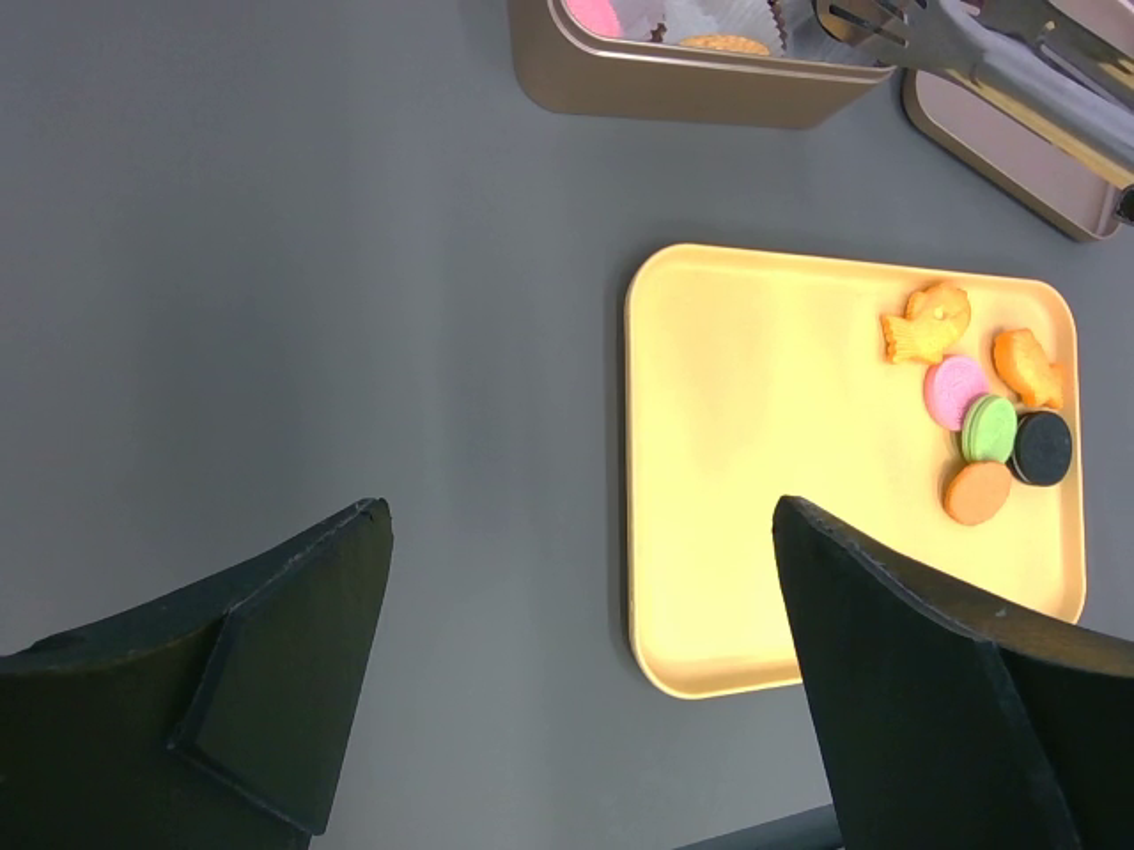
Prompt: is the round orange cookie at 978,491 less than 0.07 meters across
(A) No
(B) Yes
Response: B

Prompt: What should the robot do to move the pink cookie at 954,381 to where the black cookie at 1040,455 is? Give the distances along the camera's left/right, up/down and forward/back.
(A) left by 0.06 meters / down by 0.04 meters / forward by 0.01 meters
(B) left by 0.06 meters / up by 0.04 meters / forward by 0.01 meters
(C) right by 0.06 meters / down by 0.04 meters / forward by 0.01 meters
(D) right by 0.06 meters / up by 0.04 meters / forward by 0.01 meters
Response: C

